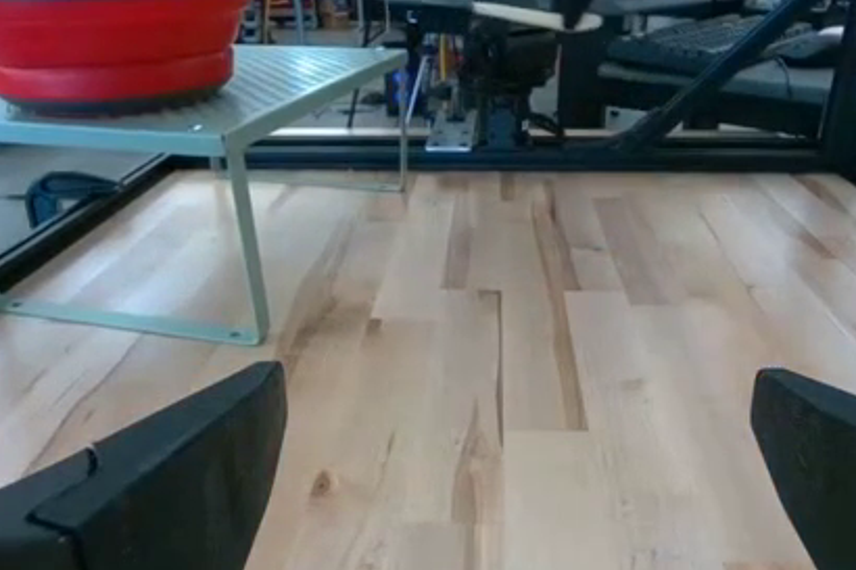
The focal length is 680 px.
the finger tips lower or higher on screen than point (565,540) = higher
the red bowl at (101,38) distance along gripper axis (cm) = 31.9
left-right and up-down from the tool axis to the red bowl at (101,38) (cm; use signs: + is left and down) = 22.2, -5.2
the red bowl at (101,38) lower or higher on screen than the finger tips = higher
